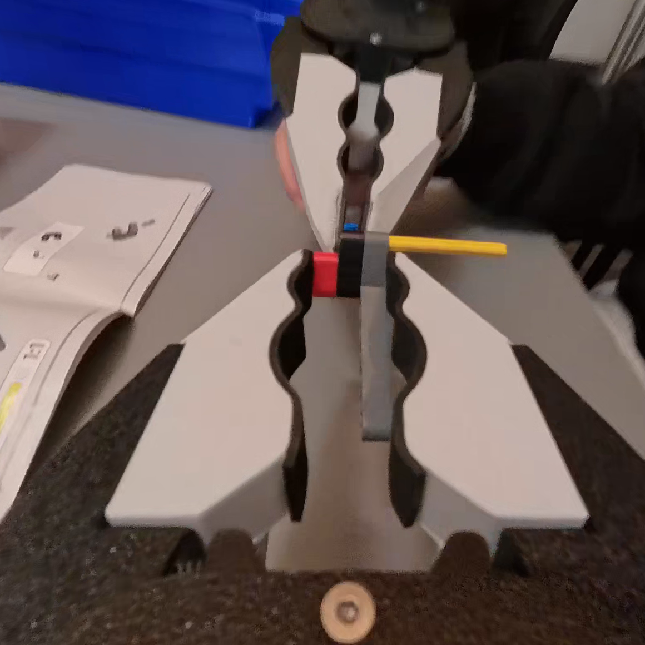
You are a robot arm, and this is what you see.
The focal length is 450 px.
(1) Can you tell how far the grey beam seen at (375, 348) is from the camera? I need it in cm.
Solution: 14.3cm
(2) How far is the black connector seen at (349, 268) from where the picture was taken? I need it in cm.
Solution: 14.5cm
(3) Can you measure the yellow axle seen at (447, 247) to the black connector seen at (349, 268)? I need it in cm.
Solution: 3.3cm
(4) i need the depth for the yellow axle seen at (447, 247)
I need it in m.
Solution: 0.143m
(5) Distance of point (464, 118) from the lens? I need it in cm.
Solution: 28.6cm
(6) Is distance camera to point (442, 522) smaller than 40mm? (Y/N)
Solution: N
